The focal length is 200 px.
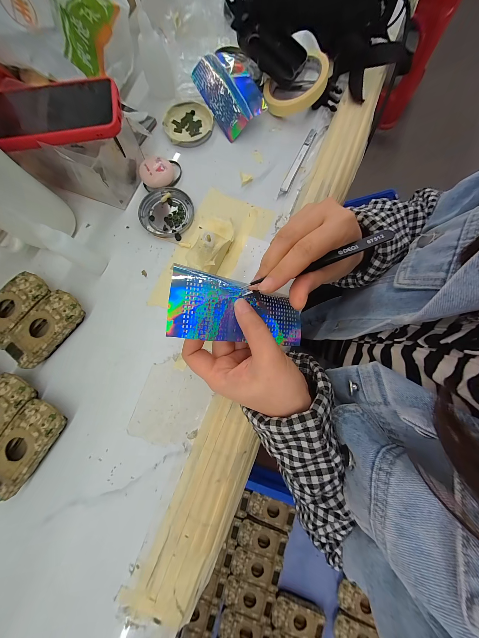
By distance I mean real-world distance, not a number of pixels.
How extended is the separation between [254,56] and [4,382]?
0.58 metres

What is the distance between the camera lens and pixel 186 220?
0.30 meters

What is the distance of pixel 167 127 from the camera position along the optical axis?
0.33 meters

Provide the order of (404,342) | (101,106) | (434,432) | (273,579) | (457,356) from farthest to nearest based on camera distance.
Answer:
(273,579) > (101,106) > (404,342) > (457,356) > (434,432)

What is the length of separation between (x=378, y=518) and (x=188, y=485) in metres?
0.20

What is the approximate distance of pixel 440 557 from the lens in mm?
108

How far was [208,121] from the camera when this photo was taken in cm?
33.3

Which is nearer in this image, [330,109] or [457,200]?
[457,200]

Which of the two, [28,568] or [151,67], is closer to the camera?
[28,568]

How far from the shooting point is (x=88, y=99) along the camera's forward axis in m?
0.32

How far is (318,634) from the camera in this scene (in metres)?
0.38

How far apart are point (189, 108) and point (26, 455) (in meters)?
0.54

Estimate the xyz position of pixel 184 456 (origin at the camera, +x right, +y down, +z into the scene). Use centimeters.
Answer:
(-6.6, 16.7, 24.5)

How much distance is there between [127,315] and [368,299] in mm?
309

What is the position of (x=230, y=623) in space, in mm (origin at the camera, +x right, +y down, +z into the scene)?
(-16, 583, 385)

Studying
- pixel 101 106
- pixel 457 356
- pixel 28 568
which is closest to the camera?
pixel 457 356

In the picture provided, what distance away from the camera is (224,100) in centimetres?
31.9

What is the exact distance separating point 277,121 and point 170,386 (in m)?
0.45

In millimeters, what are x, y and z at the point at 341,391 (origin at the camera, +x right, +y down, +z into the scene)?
(106, 76, 209)

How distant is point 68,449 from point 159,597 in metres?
0.19

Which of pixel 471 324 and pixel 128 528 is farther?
pixel 128 528

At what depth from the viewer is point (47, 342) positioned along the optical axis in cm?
24.8

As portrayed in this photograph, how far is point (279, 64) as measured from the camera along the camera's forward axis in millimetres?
327
